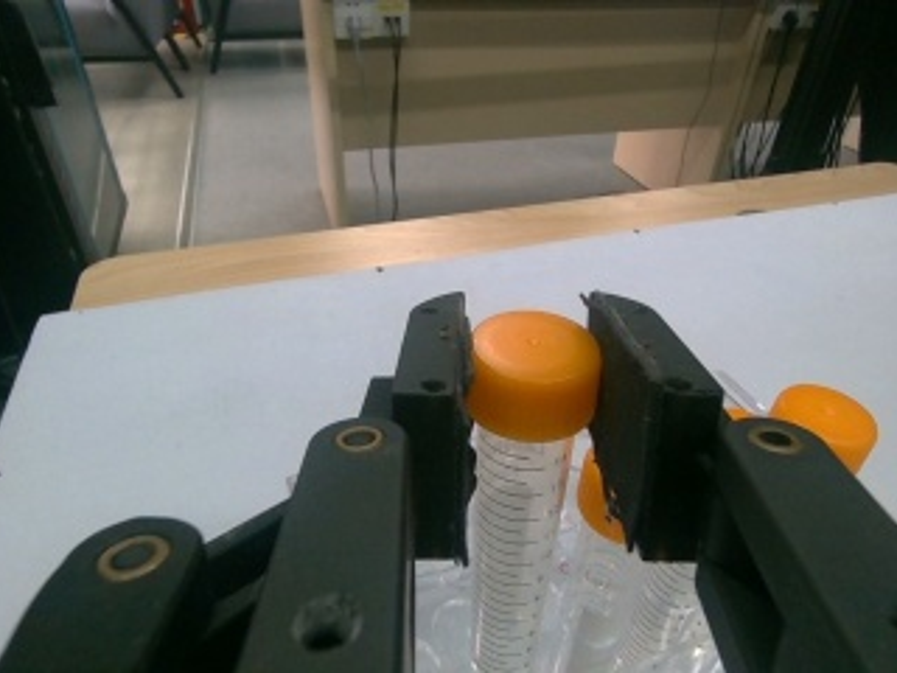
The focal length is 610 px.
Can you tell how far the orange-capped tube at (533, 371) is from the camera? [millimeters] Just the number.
95
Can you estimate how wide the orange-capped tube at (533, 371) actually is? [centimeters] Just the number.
2.0
